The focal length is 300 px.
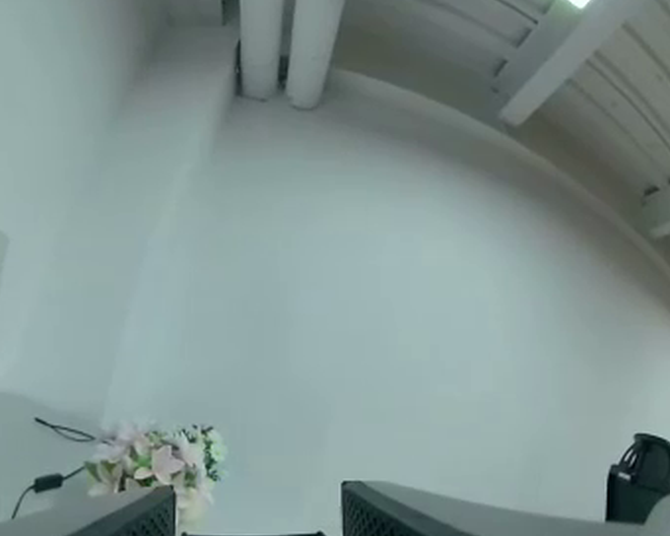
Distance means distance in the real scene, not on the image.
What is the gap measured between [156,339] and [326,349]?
663 mm

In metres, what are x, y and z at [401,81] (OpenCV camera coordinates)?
(0.357, -0.908, 1.446)

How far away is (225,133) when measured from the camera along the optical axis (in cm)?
128.5

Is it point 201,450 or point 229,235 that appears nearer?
point 201,450

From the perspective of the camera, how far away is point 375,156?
142.2 centimetres

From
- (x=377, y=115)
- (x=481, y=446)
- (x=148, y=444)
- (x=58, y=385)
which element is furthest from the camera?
(x=377, y=115)

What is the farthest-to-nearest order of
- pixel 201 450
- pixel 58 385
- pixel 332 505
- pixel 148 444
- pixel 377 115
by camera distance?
pixel 377 115
pixel 332 505
pixel 58 385
pixel 201 450
pixel 148 444

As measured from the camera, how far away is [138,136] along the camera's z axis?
0.962 meters

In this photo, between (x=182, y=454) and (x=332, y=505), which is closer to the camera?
(x=182, y=454)

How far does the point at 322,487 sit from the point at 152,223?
3.861 ft

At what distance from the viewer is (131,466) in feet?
0.895

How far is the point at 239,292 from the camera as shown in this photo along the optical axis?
3.604ft

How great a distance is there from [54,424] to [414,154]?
176.9cm

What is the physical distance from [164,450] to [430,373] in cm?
111.1

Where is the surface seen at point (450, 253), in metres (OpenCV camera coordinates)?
(0.513, -0.073, 1.380)

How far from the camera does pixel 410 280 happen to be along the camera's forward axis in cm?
129.3

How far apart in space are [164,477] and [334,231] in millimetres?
1093

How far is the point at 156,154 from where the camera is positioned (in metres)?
0.957

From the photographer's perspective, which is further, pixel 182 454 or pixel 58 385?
pixel 58 385

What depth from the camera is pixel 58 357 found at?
653 millimetres

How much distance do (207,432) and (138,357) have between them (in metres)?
0.589

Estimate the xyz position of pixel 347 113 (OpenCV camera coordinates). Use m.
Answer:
(0.089, -0.755, 1.464)

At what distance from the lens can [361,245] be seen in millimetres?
1280
